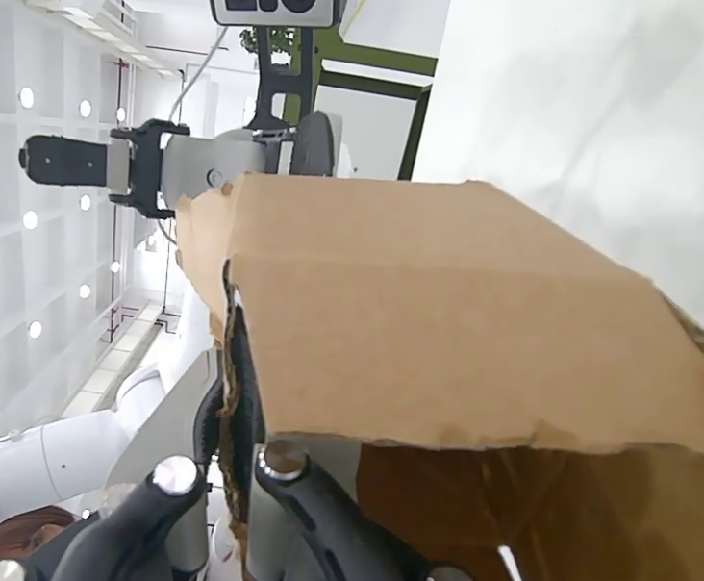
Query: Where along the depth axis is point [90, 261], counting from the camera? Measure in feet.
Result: 19.5 feet
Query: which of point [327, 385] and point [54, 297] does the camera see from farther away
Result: Point [54, 297]
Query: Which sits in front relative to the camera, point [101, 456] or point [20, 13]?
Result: Point [101, 456]
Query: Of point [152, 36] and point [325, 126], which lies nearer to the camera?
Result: Point [325, 126]
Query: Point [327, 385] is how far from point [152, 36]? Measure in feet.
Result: 22.2 feet
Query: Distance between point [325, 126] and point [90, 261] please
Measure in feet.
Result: 22.4 feet
